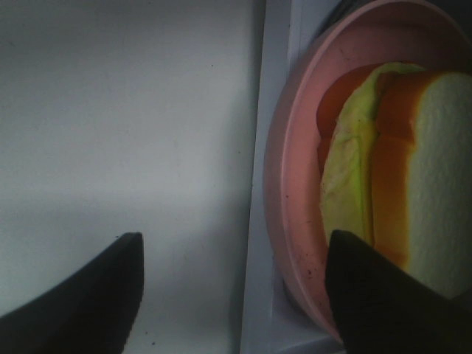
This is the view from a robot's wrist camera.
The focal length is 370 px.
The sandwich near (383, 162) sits 12.8 cm from the gripper's fingertips.
